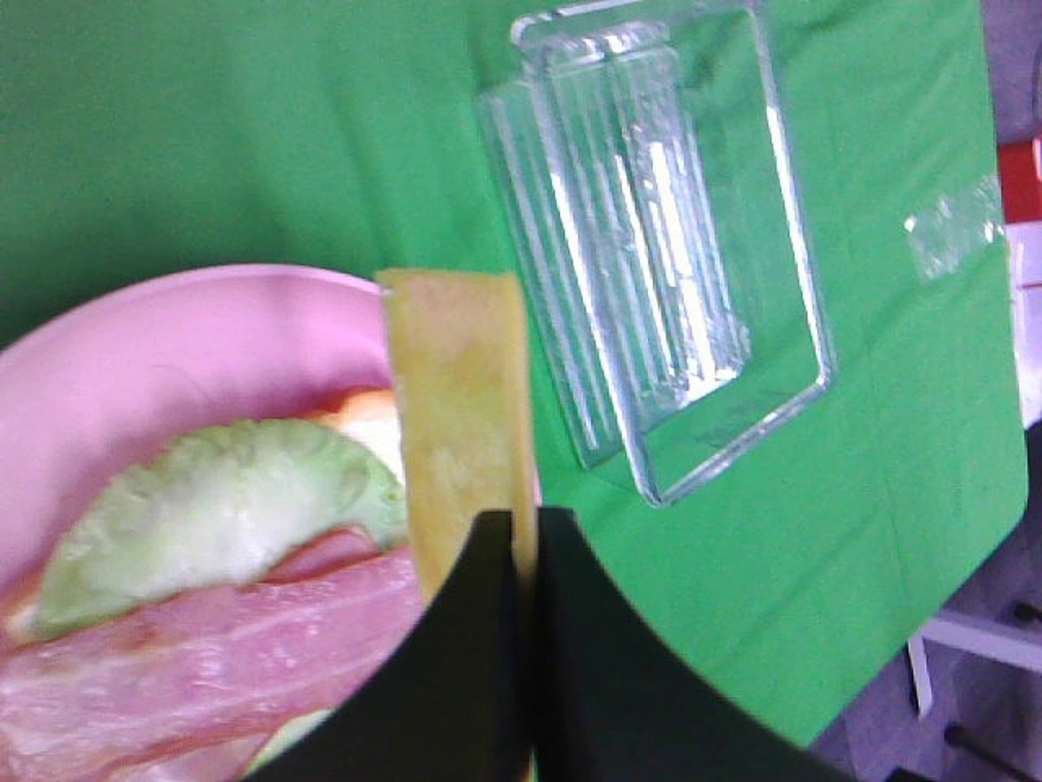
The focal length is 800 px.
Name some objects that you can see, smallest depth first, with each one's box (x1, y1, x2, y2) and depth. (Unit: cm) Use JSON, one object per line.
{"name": "bacon strip", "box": [0, 549, 422, 782], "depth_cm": 22.9}
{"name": "pink bowl", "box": [0, 264, 391, 593], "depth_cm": 23.2}
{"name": "bacon strip", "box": [262, 526, 379, 583], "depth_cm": 25.3}
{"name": "clear plastic container", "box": [480, 0, 835, 505], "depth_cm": 37.1}

